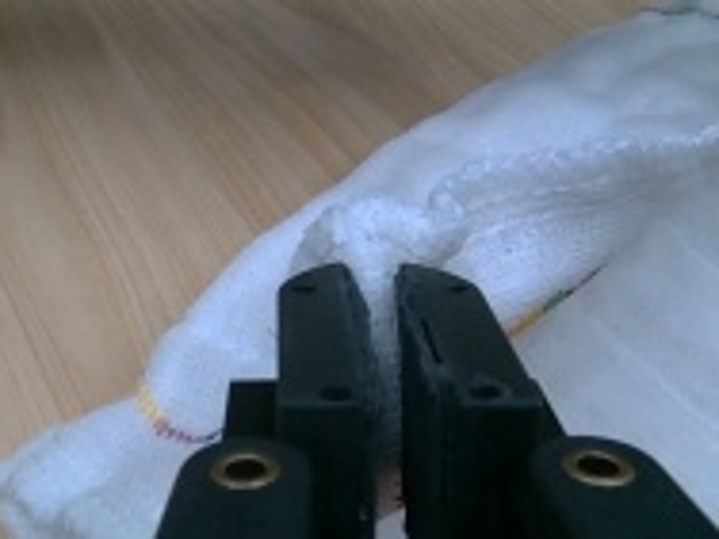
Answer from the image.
camera depth of point (x=177, y=395) (m): 0.186
point (x=671, y=365) depth from viewpoint (m): 0.228
range to point (x=445, y=43) (m): 0.300
point (x=204, y=93) vs point (x=560, y=475) closest: point (x=560, y=475)
point (x=544, y=361) camera depth (m): 0.222
point (x=200, y=5) range from camera (m): 0.289
